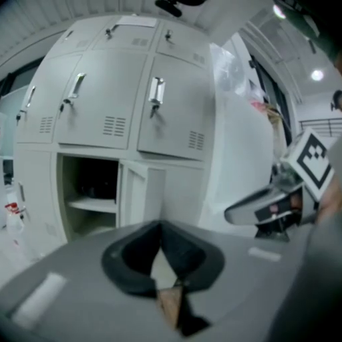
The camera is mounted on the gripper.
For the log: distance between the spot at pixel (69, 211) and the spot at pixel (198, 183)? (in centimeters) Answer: Somewhere around 58.2 cm.
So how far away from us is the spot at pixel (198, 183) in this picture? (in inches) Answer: Approximately 15.7 in.
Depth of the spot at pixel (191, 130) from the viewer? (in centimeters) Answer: Maybe 35.9 cm.
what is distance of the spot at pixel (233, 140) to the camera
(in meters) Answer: Roughly 0.380 m.
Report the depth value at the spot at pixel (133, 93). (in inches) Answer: It's roughly 11.0 in from the lens.
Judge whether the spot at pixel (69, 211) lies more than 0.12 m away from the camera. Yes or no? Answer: Yes
